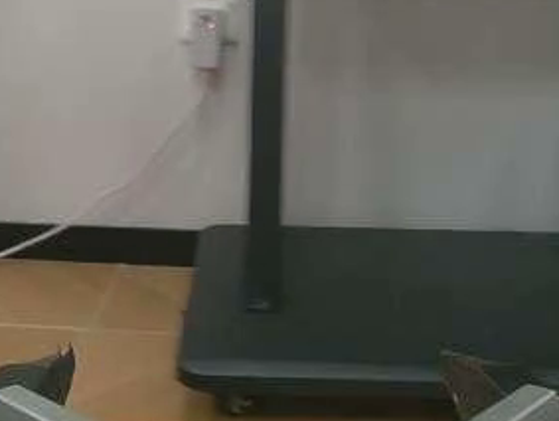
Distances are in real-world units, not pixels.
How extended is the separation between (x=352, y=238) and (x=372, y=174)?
117mm

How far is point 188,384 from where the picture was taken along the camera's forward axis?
75.6cm

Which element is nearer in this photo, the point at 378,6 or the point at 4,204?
the point at 378,6

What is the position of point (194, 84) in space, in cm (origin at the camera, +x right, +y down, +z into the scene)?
(-12.7, -18.9, 114.4)

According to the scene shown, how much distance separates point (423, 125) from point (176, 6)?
403 millimetres

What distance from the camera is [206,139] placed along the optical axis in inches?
46.00

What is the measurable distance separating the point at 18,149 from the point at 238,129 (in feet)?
1.131

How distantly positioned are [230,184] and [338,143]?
17.6cm

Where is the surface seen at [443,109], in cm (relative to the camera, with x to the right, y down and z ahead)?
(23.9, -14.8, 115.2)

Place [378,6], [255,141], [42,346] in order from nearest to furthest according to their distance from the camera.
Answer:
[255,141]
[42,346]
[378,6]

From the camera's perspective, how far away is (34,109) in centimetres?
115.9

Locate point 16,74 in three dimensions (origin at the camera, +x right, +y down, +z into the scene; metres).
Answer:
(-0.399, -0.207, 1.142)

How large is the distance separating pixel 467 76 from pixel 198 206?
17.51 inches

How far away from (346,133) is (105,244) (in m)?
0.414

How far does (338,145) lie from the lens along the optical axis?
116.7 cm

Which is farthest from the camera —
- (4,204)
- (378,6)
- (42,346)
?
(4,204)

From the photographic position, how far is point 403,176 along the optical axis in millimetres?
1181

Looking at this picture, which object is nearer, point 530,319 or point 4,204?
point 530,319

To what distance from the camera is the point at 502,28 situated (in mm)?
1117

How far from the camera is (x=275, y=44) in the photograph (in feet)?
2.747

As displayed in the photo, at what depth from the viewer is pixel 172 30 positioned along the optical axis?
112.1 centimetres

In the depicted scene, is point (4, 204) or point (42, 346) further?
point (4, 204)

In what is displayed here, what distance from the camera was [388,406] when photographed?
33.99 inches
